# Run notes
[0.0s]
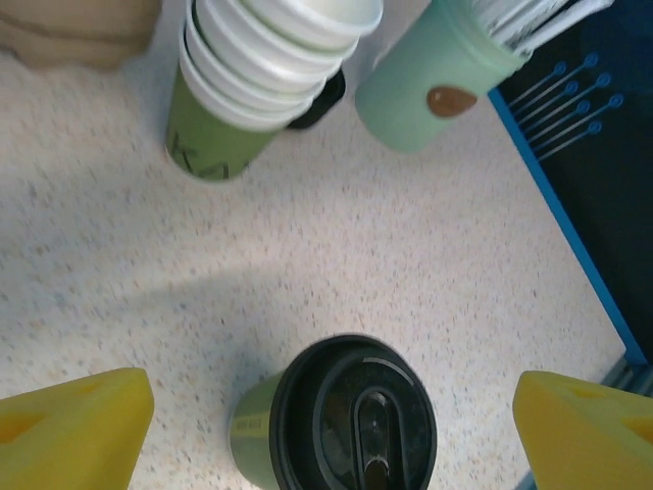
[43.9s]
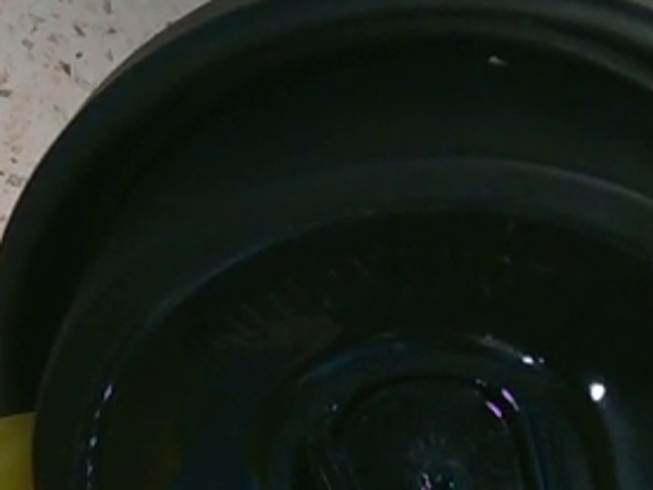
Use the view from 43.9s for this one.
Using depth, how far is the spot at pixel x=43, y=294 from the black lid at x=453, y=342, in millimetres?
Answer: 40 mm
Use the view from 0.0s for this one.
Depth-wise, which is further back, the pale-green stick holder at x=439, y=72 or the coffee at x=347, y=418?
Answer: the pale-green stick holder
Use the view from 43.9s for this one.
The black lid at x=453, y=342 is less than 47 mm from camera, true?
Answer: no
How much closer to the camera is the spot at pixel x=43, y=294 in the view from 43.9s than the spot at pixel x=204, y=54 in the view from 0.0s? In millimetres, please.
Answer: 110 mm
